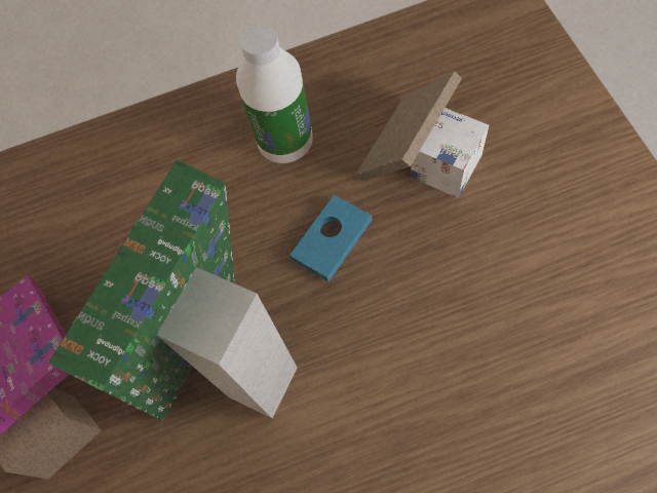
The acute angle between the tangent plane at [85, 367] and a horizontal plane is 12 deg.
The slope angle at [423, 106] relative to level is 53 deg.
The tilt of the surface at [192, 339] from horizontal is 0 deg.
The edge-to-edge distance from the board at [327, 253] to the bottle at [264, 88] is 58 mm.
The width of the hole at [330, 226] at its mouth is 21 mm.
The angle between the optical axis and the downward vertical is 24 deg.
